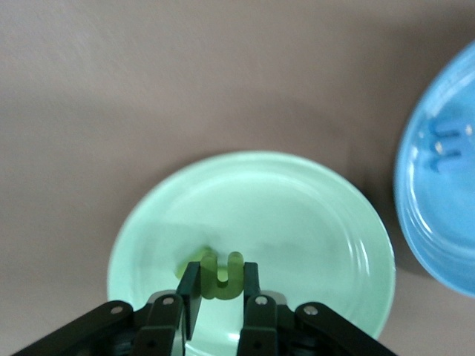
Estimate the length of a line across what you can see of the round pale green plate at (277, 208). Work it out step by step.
Real size: about 17.9 cm
Opposite edges: (125, 221), (393, 253)
Size in the image = sqrt((393 - 125)^2 + (253 - 221)^2) = 270 px
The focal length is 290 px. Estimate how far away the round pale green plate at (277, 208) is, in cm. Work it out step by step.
Distance = focal length * real size / size in the image = 290 * 17.9 / 270 = 19.2 cm
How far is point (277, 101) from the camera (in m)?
0.20
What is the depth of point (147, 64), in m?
0.19
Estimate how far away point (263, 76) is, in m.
0.19
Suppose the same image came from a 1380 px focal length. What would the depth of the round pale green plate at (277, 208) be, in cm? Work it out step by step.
Distance = focal length * real size / size in the image = 1380 * 17.9 / 270 = 91.5 cm
